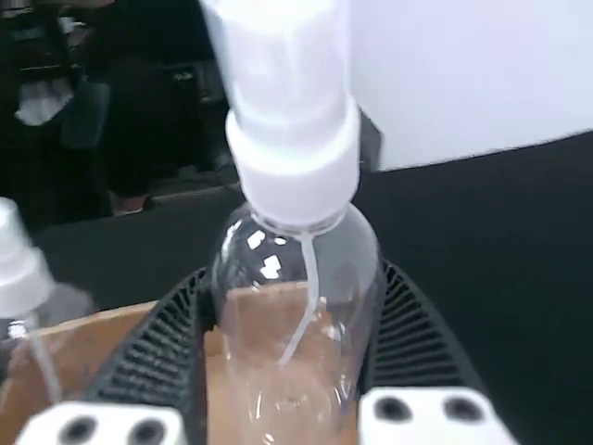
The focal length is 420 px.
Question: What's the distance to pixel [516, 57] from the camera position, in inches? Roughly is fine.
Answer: around 22 inches

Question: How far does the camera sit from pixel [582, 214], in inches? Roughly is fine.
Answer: around 13 inches

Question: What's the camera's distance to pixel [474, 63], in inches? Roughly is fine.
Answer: around 26 inches

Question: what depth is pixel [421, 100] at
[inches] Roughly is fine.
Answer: around 32 inches

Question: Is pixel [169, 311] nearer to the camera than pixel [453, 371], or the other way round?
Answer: pixel [453, 371]

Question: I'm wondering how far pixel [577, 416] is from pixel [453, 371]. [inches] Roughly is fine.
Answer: around 8 inches

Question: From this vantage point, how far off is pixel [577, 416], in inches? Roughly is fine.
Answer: around 9 inches

